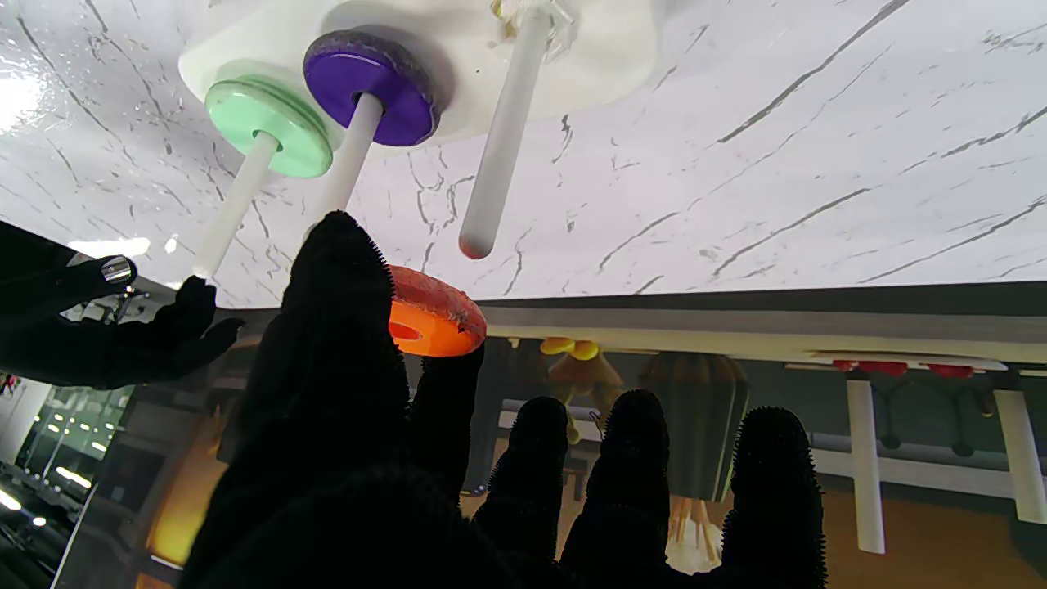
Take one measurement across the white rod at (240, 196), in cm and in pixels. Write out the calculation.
Real span ≈ 7.5 cm
Endpoints: (200, 277), (272, 136)
Span in pixels = √((272 − 200)² + (277 − 136)²) = 158 px
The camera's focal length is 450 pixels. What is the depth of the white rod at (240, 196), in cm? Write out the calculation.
Depth = focal length × real span / span in pixels = 450 × 7.5 / 158 = 21.4 cm
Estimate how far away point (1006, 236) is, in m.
0.239
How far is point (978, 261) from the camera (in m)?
0.261
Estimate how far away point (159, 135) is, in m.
0.326
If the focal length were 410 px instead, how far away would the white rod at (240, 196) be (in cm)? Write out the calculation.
Depth = focal length × real span / span in pixels = 410 × 7.5 / 158 = 19.5 cm
